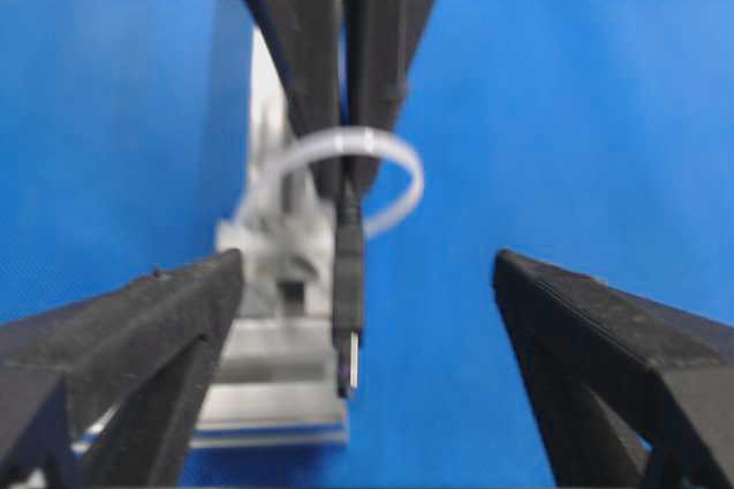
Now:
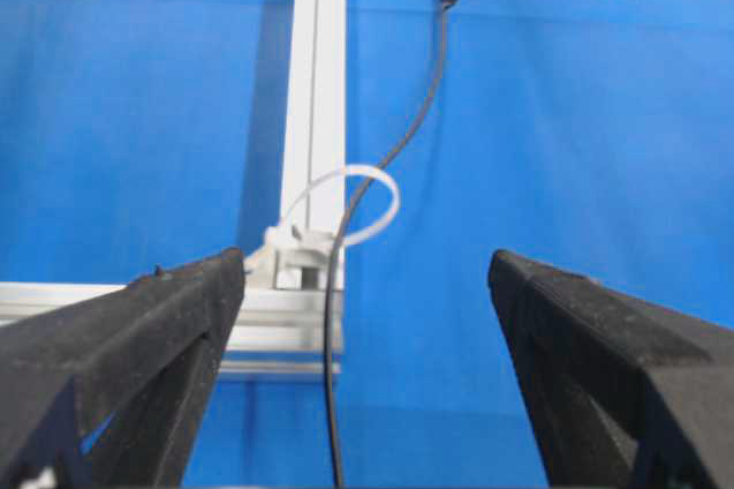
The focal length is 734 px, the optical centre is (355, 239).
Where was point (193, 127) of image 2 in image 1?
[129, 54]
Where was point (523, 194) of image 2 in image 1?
[612, 120]
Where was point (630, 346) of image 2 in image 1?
on the gripper
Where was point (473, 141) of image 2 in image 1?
[533, 43]
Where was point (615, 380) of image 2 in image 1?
on the gripper
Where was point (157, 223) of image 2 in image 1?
[78, 206]
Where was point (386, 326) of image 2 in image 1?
[418, 349]
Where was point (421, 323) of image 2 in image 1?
[470, 340]
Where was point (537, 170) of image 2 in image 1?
[630, 80]
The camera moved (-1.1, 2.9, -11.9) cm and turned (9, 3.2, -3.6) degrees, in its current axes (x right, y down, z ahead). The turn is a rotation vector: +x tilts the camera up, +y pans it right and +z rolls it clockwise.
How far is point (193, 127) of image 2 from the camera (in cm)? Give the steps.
Match in image 1: (129, 54)
Lens distortion: small
With the camera's turn undone = (129, 54) rotated by (-9, -3.2, 3.6) degrees = (99, 156)
Parallax in x = 99 - 193 = -94 px
Pixels from centre = 99 - 355 = -256 px
Depth = (focal length * move right - pixels from centre * move ahead) / parallax = (734 * (-1.1) - (-256) * (-11.9)) / (-94) = (-807.4 - 3046.4) / (-94) = -3853.8 / (-94) = 41.0 cm
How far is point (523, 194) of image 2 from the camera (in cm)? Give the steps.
Match in image 1: (612, 120)
Lens distortion: small
With the camera's turn undone = (612, 120) rotated by (-9, -3.2, 3.6) degrees = (567, 252)
Parallax in y = 252 - 194 = 58 px
Pixels from centre = 252 - 239 = 13 px
Depth = (focal length * move down - pixels from centre * move ahead) / parallax = (734 * 2.9 - 13 * (-11.9)) / 58 = (2128.6 - (-154.7)) / 58 = 2283.3 / 58 = 39.4 cm
